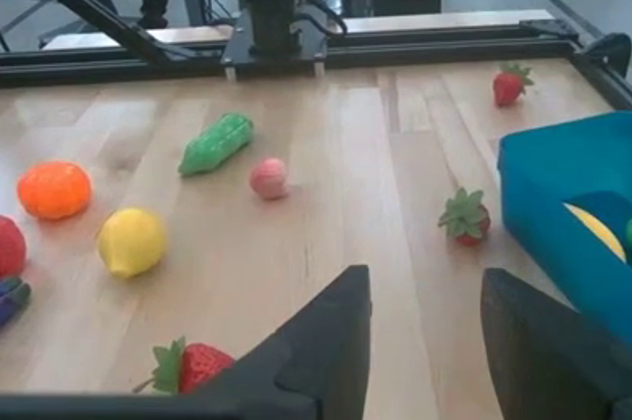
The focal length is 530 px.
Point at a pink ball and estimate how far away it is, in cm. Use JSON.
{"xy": [270, 170], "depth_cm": 43.1}
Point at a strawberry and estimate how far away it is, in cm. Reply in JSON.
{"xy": [464, 220], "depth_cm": 38.2}
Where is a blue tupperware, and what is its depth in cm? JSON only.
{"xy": [608, 163], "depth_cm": 42.3}
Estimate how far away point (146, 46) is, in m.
0.630
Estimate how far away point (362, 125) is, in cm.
54.1
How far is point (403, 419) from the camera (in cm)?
28.4
